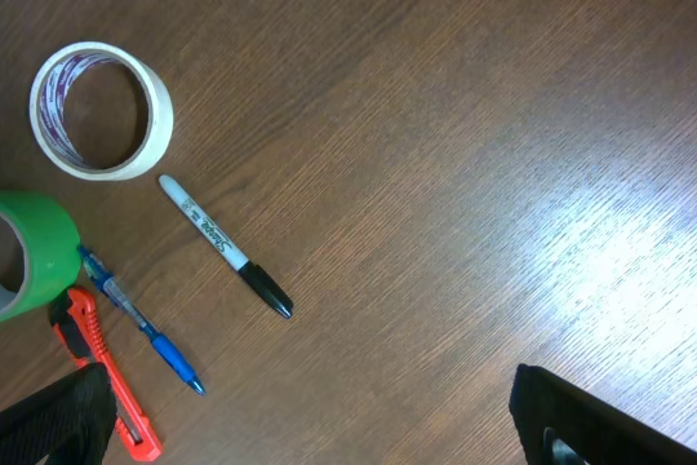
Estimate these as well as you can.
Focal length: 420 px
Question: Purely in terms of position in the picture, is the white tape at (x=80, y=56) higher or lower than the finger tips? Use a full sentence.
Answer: In the picture, the white tape at (x=80, y=56) appears higher than the finger tips.

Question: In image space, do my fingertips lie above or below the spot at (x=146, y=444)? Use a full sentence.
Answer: The fingertips appear above the spot at (x=146, y=444) in the shot.

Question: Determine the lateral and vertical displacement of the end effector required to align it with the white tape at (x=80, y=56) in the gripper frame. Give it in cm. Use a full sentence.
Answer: The in-plane displacement between the gripper axis and the white tape at (x=80, y=56) amounts to 16.2 cm left and 6.2 cm up.

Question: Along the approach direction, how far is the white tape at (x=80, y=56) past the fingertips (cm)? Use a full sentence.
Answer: For the fingertips to be even with the white tape at (x=80, y=56), the arm must advance 23.4 cm.

